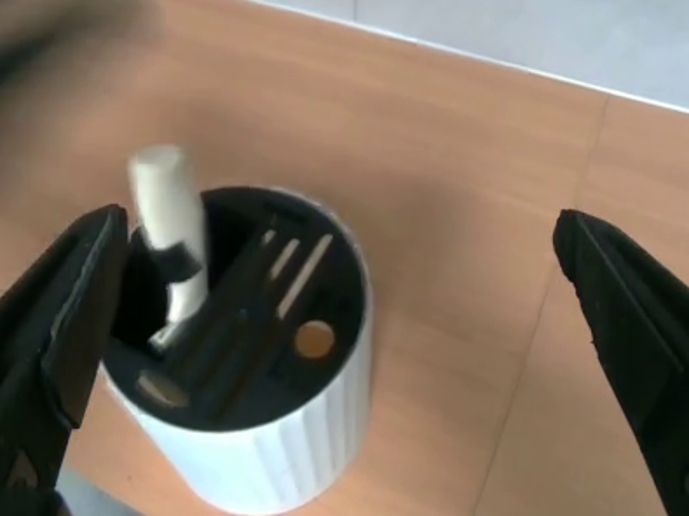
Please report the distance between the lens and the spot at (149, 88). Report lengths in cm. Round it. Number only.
72
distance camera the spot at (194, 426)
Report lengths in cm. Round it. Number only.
26
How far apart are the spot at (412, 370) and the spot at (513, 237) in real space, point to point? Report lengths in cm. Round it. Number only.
18
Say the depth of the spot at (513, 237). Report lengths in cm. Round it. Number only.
58
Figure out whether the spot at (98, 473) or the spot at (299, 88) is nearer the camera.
spot at (98, 473)
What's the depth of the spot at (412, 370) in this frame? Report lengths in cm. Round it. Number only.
51
